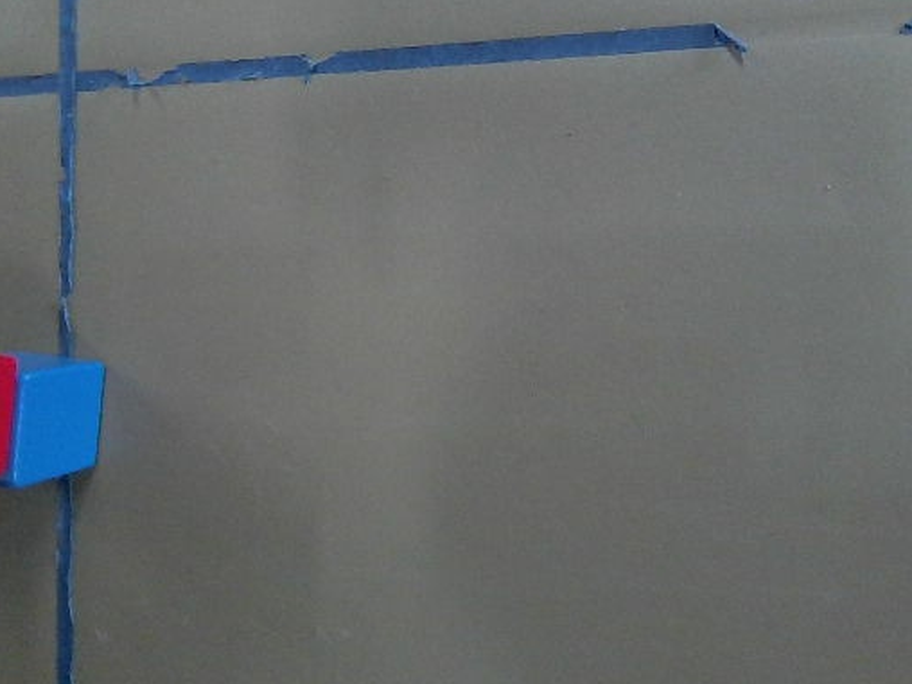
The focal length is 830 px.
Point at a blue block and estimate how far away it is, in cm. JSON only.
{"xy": [58, 388], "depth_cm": 36.6}
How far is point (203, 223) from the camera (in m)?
0.39
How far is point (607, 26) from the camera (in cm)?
34.9
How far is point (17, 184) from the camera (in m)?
0.41
